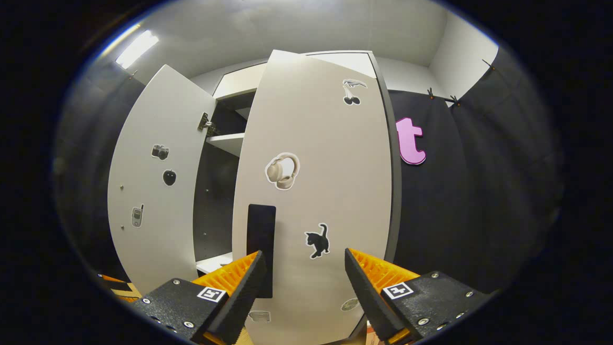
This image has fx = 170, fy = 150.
How far into the scene is the point at (306, 93), counting from the camera, in meters? -> 0.275 meters from the camera.
Which of the two, the point at (300, 143) or the point at (380, 100), is further from the camera? -> The more distant is the point at (380, 100).
Tell me the distance from the viewpoint to the point at (359, 212). I need it in meters. -> It's roughly 0.256 meters from the lens.
Could you estimate how far the point at (215, 205) is from the camera, in meters? -> That's 0.502 meters.
How far would I have to move to get from the point at (195, 69) to the point at (380, 100) in a straight line, in meters? -> It comes to 2.627 meters.
